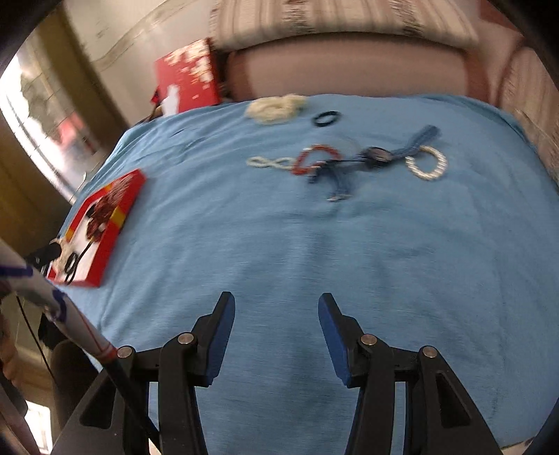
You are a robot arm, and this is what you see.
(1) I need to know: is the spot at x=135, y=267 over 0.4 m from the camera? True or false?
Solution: False.
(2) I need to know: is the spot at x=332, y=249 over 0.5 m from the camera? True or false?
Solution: False.
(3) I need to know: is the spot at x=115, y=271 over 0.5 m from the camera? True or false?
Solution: False.
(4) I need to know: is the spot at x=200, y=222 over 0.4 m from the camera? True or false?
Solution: False.
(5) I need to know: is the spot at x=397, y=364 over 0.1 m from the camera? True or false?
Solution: False.
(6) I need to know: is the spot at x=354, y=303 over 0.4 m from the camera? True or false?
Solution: False.
